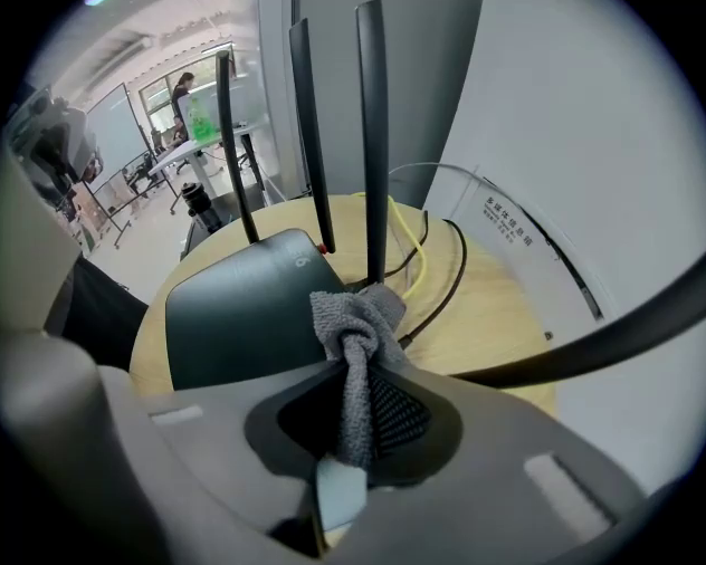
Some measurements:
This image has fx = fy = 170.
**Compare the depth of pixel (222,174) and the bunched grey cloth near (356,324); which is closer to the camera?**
the bunched grey cloth near (356,324)

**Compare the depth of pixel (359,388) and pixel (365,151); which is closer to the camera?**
pixel (365,151)

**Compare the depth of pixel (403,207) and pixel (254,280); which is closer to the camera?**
pixel (254,280)

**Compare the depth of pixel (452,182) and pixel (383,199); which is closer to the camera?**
pixel (383,199)

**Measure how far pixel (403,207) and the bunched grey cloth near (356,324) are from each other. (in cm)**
25.4 cm

